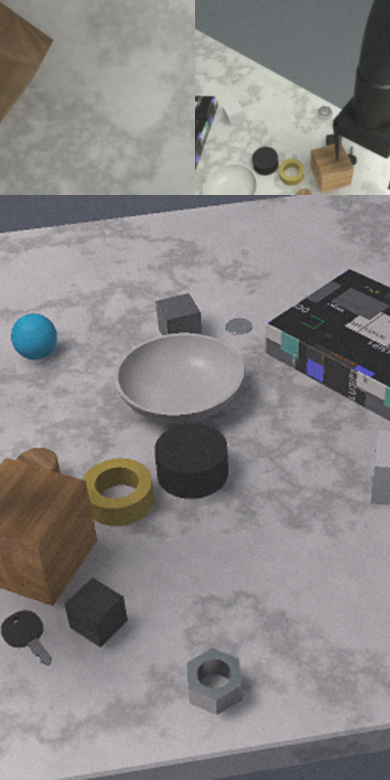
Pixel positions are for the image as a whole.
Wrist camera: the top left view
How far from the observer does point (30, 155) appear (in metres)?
0.20

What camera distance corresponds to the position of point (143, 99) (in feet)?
0.60

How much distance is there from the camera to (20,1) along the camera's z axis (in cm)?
15.9

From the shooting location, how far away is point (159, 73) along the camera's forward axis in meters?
0.18

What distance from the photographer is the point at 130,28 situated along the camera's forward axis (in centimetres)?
16.5

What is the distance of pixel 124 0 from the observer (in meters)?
0.16

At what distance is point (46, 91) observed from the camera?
0.18 m

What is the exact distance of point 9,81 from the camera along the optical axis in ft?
0.36

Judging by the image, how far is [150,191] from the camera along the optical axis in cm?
21.0
